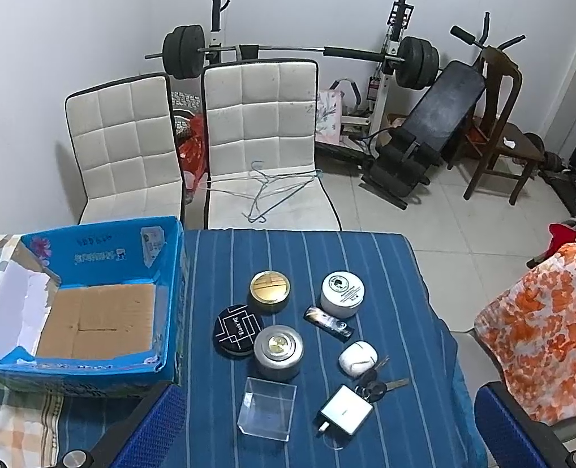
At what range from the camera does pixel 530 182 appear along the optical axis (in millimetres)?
2191

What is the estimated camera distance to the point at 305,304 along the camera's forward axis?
0.56 metres

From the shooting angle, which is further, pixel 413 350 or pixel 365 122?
pixel 365 122

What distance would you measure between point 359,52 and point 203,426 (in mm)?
1889

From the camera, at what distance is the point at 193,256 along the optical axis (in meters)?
0.61

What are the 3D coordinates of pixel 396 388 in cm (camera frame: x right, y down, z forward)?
(15.6, 22.3, 45.3)

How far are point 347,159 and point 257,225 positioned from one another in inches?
42.36

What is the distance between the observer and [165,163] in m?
1.21

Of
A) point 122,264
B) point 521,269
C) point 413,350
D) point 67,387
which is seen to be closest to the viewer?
point 67,387

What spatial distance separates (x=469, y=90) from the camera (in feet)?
5.38

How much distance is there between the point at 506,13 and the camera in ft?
5.34

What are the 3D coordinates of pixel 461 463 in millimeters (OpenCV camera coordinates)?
(243, 322, 371)

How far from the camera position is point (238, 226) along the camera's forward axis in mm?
1086

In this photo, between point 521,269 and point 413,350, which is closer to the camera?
point 413,350

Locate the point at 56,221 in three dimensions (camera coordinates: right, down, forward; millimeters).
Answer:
(-955, -86, 1206)

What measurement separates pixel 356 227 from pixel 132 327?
1.36 m

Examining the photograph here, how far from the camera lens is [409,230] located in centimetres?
172.0

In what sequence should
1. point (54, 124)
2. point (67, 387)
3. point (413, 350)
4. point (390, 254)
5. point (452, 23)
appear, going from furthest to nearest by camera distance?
point (452, 23) → point (54, 124) → point (390, 254) → point (413, 350) → point (67, 387)

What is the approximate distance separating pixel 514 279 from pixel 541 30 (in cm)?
182.6

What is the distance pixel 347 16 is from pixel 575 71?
1784 millimetres

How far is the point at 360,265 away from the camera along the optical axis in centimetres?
61.2

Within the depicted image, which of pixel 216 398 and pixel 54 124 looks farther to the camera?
pixel 54 124

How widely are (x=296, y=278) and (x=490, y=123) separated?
5.768 ft
